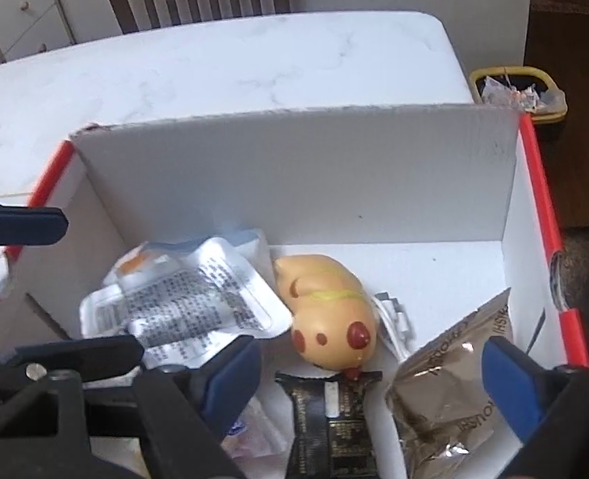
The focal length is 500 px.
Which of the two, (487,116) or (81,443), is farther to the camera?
(487,116)

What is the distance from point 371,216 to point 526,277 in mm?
110

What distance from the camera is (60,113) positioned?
0.542 metres

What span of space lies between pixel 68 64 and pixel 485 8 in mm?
1014

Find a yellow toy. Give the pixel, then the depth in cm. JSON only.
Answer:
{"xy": [327, 314], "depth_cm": 25.1}

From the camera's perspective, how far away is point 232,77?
1.676 feet

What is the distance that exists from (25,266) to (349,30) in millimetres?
432

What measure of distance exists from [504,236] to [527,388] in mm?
228

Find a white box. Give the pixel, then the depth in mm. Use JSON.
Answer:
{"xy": [288, 178], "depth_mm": 303}

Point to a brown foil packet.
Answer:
(449, 409)

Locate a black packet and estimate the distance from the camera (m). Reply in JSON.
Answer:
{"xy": [333, 432], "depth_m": 0.232}

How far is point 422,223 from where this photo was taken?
12.38 inches

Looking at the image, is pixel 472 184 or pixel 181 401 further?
pixel 472 184

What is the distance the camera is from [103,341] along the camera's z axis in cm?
17.1

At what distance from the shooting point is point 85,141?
0.300 meters

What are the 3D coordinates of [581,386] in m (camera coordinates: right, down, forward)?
(0.052, 0.028, 0.080)

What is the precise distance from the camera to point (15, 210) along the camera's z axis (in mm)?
196

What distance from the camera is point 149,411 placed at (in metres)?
0.078

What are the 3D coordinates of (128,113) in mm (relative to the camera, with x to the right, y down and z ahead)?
(-179, -130, 506)

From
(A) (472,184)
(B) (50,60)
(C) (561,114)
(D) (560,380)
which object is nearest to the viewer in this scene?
(D) (560,380)

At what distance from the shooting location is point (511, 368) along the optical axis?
0.105 metres
